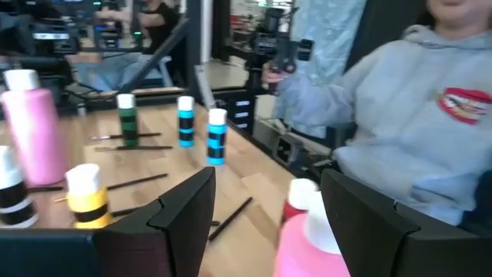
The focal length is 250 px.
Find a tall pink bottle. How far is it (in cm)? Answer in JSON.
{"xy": [34, 127], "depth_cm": 33.0}
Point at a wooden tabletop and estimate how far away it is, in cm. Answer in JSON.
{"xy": [254, 181], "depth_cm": 42.5}
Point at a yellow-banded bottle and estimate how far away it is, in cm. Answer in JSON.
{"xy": [86, 196], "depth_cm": 24.0}
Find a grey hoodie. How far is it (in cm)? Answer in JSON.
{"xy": [407, 115], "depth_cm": 60.3}
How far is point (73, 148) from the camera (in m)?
0.467
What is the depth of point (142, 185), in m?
0.390
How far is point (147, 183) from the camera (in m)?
0.393
